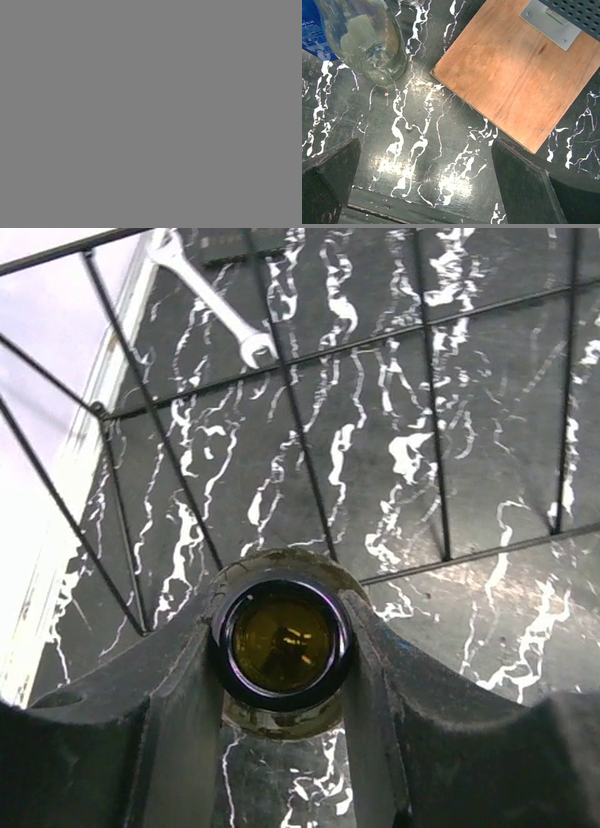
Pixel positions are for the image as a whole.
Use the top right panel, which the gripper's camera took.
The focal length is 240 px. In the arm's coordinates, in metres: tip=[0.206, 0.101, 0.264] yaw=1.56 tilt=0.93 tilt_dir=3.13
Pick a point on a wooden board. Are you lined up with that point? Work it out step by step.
Wooden board: pixel (518, 76)
Spot straight below the gripper: (425, 131)
Error right in the image ≈ 0.156 m
Error up in the image ≈ 0.089 m
Image right, in the arm's axes = (cos(yaw), sin(yaw)) = (cos(1.56), sin(1.56)) = (0.011, 1.000)
Image up, in the arm's axes = (-sin(yaw), cos(yaw)) = (-1.000, 0.011)
Move = error right × image right + error up × image up = 0.156 × (0.011, 1.000) + 0.089 × (-1.000, 0.011) = (-0.087, 0.157) m
New position = tip + move = (0.206, 0.101) + (-0.087, 0.157) = (0.119, 0.258) m
Length of the move = √((-0.087)² + 0.157²) = 0.179 m
Lined up (within 0.02 m)? 0.179 ≥ 0.02, so no
